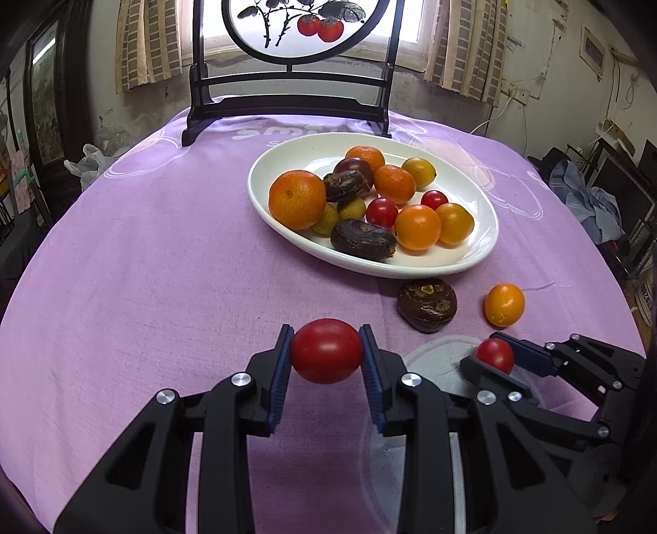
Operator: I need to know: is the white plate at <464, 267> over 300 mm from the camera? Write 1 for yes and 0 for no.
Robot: 0
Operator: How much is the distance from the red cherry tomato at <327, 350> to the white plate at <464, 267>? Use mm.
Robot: Somewhere around 120 mm.
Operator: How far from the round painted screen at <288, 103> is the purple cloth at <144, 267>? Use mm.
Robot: I get 370 mm.
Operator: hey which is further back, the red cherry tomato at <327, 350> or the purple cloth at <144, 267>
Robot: The purple cloth sits farther back.
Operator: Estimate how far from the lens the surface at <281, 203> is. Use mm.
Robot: Roughly 165 mm.
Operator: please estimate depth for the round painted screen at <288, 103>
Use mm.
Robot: I'd say 377 mm.
